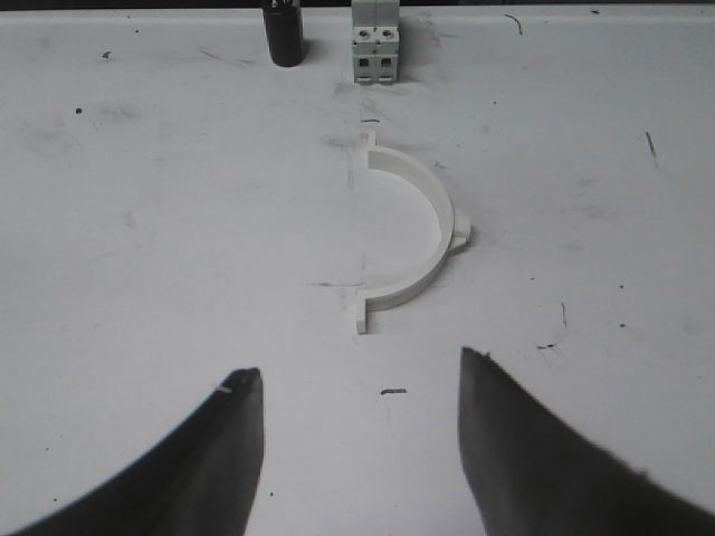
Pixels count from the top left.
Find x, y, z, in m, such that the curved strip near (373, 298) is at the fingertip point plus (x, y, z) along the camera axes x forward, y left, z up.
(0.228, -0.009, 0.005)
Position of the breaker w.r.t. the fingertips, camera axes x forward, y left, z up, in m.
(0.303, -0.018, 0.208)
